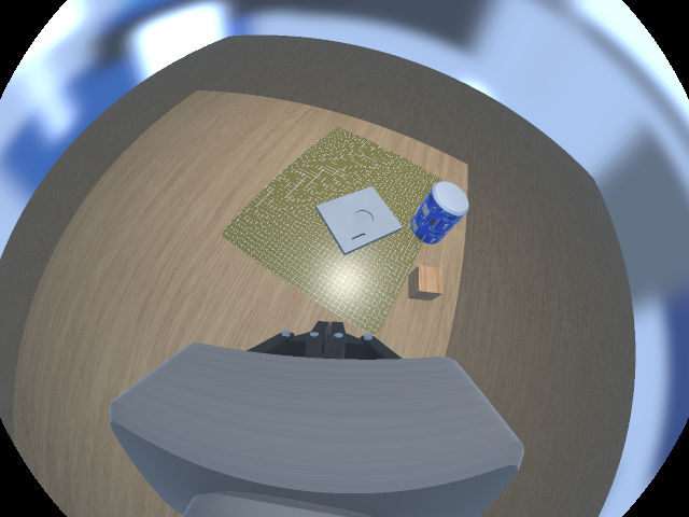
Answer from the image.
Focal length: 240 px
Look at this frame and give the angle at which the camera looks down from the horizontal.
Approx. 64°

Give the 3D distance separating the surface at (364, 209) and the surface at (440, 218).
Approx. 14.8 cm

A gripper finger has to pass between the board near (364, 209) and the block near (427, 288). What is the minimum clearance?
Approx. 8.3 cm

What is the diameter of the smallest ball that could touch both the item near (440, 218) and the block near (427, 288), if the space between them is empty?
Approx. 6.9 cm

